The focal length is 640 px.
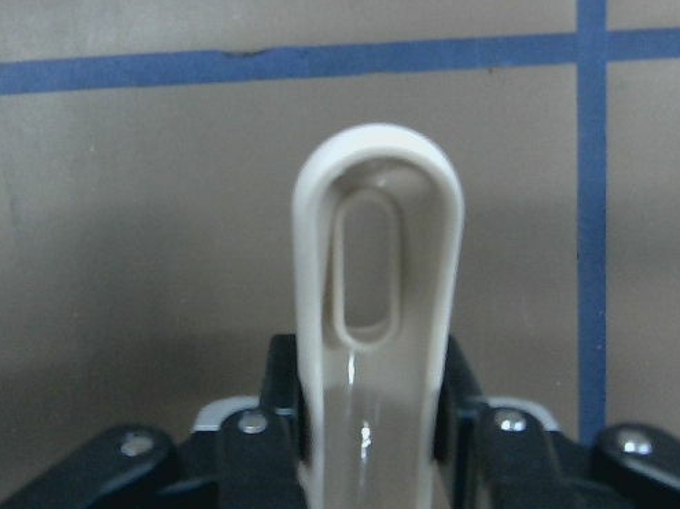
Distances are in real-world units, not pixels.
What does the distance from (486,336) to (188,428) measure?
0.333 feet

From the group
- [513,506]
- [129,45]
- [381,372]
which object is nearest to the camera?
[513,506]

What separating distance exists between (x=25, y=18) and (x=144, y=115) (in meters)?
0.046

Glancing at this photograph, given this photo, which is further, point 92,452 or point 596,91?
point 596,91

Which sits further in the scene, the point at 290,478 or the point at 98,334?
the point at 98,334

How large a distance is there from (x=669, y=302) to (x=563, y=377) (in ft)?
0.138

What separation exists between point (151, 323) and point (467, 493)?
0.120 meters

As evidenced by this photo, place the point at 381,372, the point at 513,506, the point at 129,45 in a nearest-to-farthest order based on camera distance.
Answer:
the point at 513,506 → the point at 381,372 → the point at 129,45

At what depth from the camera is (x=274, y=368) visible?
135mm

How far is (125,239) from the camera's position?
198mm

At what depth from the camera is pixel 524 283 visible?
20.8cm

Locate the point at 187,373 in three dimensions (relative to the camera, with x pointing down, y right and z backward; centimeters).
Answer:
(3.9, -4.9, -20.5)

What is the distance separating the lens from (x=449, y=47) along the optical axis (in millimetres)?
196

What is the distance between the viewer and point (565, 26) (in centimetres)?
19.8

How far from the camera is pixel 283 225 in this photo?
7.90 inches

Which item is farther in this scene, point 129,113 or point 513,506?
point 129,113

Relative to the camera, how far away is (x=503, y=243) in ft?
0.676

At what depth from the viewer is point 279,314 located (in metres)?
0.205

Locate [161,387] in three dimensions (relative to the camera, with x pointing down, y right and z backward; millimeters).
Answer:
(43, -58, -205)

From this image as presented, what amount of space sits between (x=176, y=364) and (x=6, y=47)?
0.367ft

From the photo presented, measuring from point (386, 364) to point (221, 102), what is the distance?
9.8 cm

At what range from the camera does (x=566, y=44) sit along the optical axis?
0.652ft

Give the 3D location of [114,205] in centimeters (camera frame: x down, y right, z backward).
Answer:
(-1.6, -7.1, -19.7)
